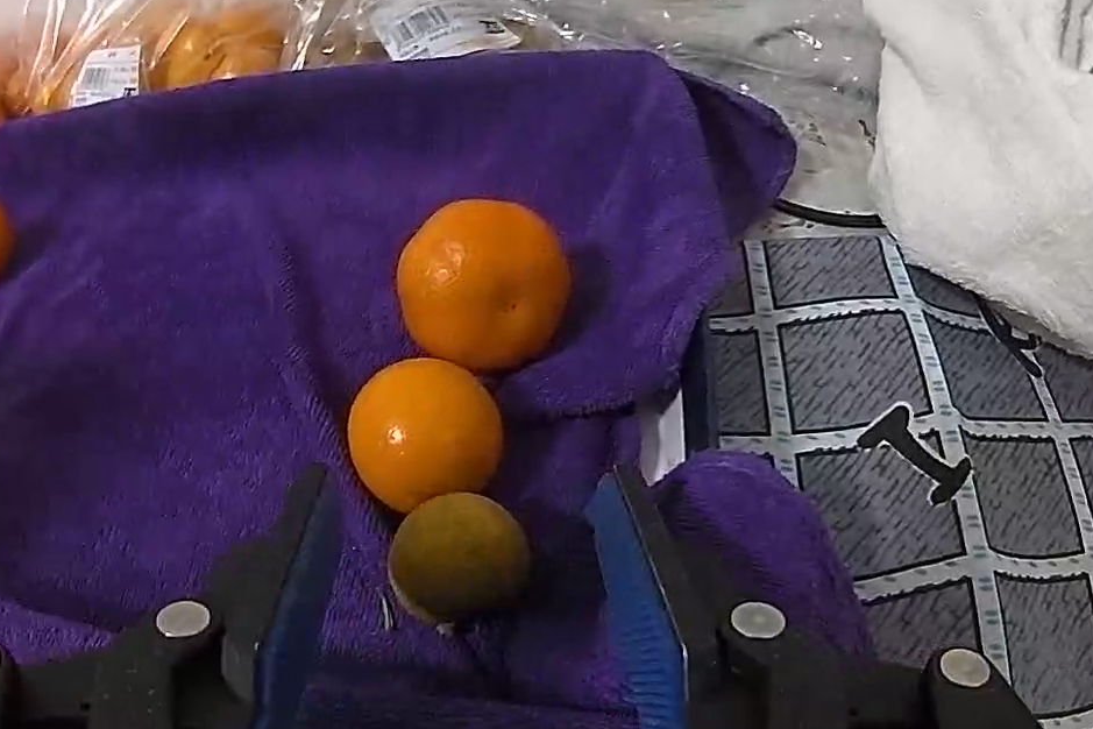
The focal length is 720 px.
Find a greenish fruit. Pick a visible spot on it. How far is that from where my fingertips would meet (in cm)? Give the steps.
Where the fingertips would meet: at (474, 498), depth ~ 12.9 cm
Greenish fruit: at (459, 554), depth ~ 12.7 cm
Ahead = object depth - fingertip depth = 12.7 - 12.9 = -0.2 cm
Right of the fingertips ~ -0.3 cm
Down from the fingertips ~ 1.1 cm
Straight-line distance = sqrt(ahead**2 + right**2 + down**2) = sqrt((-0.2)**2 + (-0.3)**2 + 1.1**2) = 1.2 cm
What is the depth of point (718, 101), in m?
0.217
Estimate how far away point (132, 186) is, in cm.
27.2
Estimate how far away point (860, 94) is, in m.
0.252
